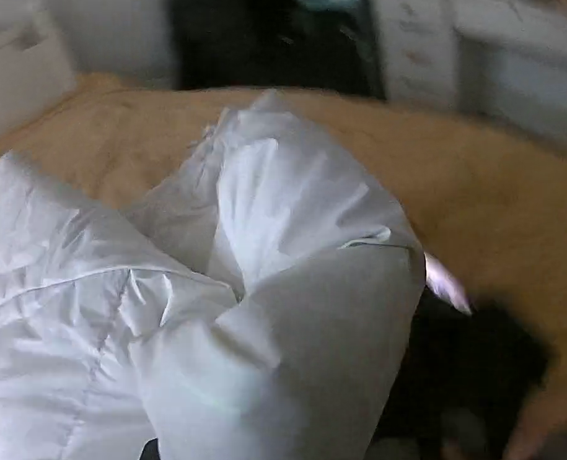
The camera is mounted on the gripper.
distance point (350, 121) and point (315, 415)
Options: 33.8 inches | 20.8 inches
Answer: 20.8 inches
Need to know if point (411, 153) is further from the camera than point (315, 415).
Options: No | Yes
Answer: Yes
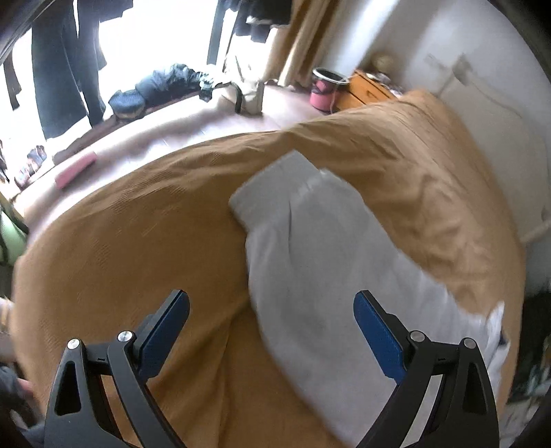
distance point (282, 84) and point (253, 179)
Options: 41.3 inches | 61.7 inches
Answer: 61.7 inches
Need to know if point (253, 179) is further from the camera than point (141, 117).
Options: No | Yes
Answer: No
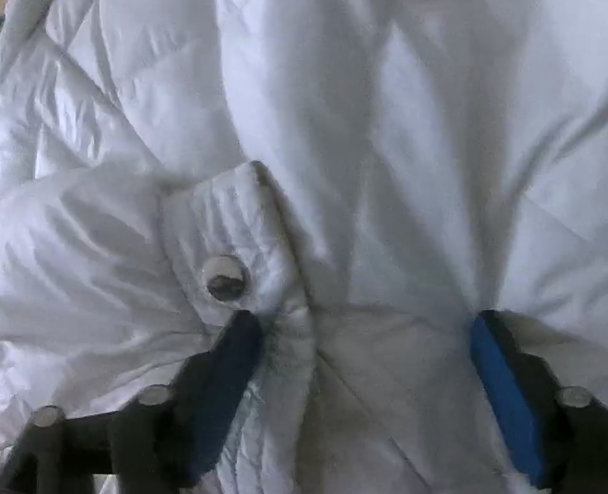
distance point (419, 255) and point (92, 165)
Options: 5.3 inches | 2.9 inches
Answer: 5.3 inches
Need to know if point (372, 373) is further from the camera than point (126, 89).
Options: No | Yes
Answer: No
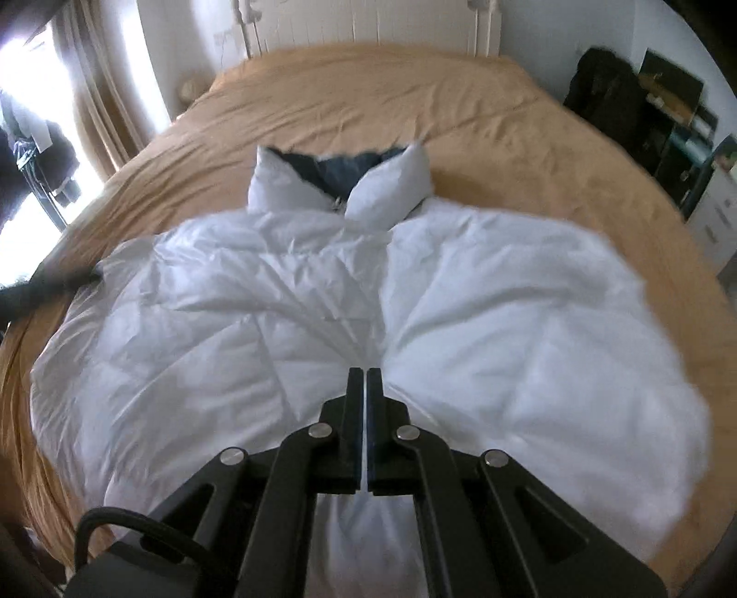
distance point (400, 84) and point (143, 179)
Options: 29.7 inches | 124.3 inches | 60.7 inches
Answer: 29.7 inches
Need to know if point (396, 415) is further from the camera than point (143, 179).
Options: Yes | No
Answer: No
